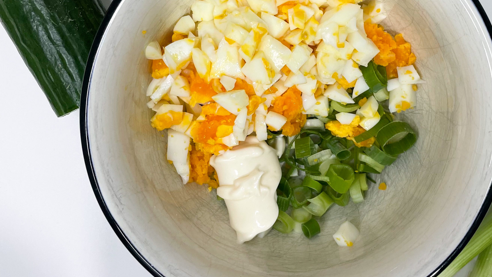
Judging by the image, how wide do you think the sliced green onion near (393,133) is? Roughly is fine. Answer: 18 millimetres
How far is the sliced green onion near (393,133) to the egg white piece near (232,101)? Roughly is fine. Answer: 72 millimetres
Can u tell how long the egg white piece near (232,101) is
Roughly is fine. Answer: 15 millimetres
